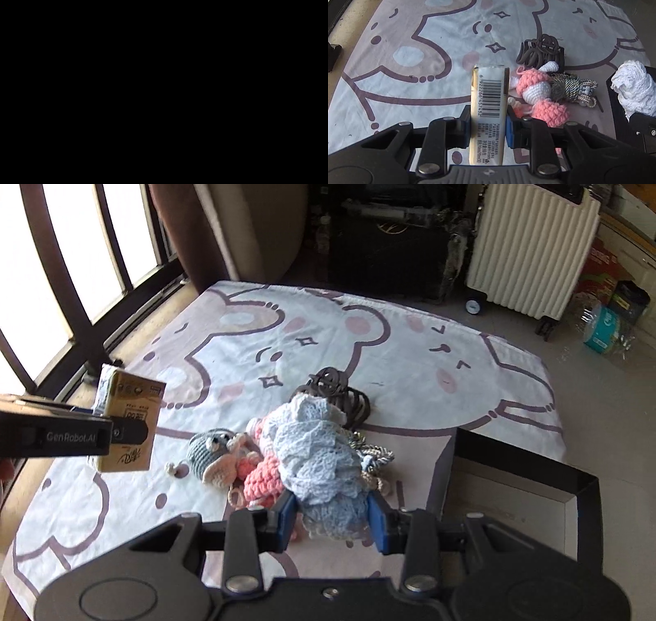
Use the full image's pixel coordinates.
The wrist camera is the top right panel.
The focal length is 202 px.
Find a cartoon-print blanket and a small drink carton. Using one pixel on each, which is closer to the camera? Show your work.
Cartoon-print blanket: at (435, 33), depth ≈ 39.2 cm
Small drink carton: at (488, 109), depth ≈ 12.7 cm
Compare the depths: 12.7 < 39.2
Answer: small drink carton
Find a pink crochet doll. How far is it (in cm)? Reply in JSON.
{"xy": [538, 90], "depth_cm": 28.5}
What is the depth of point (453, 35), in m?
0.392
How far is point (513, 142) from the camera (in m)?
0.101
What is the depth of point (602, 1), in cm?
52.3
